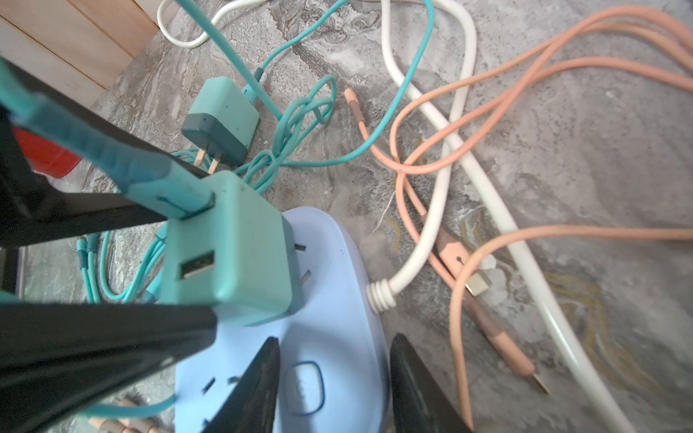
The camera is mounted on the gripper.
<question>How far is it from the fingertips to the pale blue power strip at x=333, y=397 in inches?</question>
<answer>0.6 in</answer>
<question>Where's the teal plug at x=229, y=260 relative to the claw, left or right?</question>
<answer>left</answer>
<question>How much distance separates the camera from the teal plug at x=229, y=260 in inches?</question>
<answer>2.5 in</answer>
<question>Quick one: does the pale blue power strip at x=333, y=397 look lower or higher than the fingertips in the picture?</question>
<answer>lower</answer>
